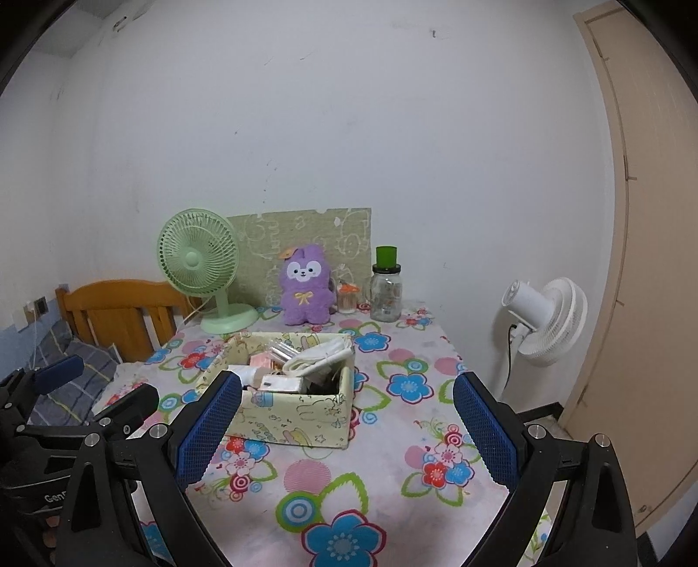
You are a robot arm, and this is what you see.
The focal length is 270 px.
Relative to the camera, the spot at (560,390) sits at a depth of 100 centimeters.
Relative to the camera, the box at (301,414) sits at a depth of 29 centimeters.
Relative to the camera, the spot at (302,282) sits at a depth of 68 centimeters.
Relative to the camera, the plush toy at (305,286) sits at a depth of 67 centimeters.
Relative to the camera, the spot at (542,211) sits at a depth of 71 centimeters.
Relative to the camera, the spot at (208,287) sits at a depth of 58 centimeters.
